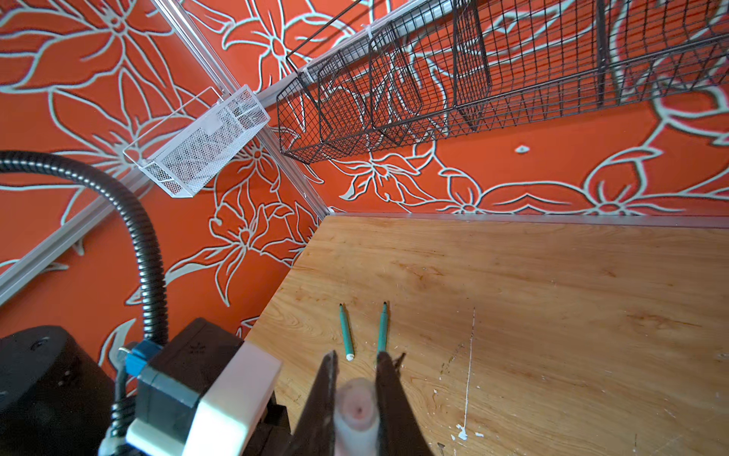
estimated 3D distance, the surface at 188,179 to the surface at 283,49 (mm) ... 312
the surface at 188,179 z-depth (mm) ... 487
the surface at 256,115 depth value (mm) ... 588
